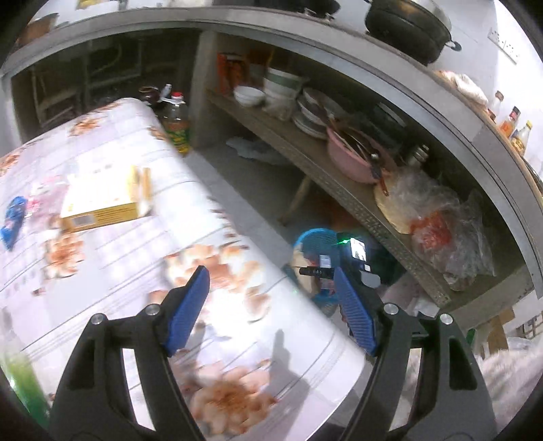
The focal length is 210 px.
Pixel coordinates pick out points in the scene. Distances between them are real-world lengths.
How far off is the point at [186, 183] from the point at [292, 290]?

21 centimetres

Which object lies further away from the lens, the point at [156, 167] or the point at [292, 290]?

The point at [156, 167]

From the camera's point of view, which is nearer: the point at [186, 183] or the point at [195, 128]?

The point at [186, 183]

